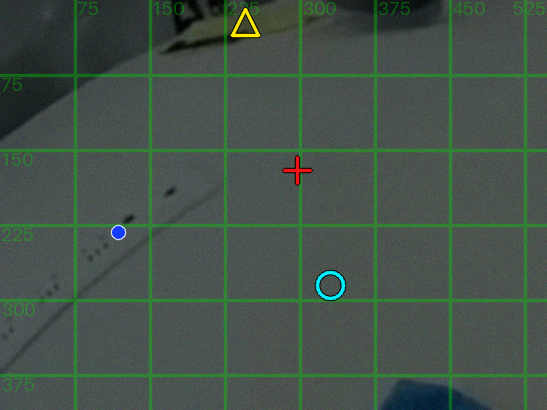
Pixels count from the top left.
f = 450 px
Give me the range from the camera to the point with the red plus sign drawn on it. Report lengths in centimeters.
28.9 cm

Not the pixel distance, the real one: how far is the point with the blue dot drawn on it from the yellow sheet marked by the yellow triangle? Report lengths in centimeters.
53.7 cm

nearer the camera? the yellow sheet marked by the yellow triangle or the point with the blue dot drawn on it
the point with the blue dot drawn on it

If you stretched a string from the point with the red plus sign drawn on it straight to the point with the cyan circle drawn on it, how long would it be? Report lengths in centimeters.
10.6 cm

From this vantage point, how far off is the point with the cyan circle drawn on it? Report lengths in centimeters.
20.0 cm

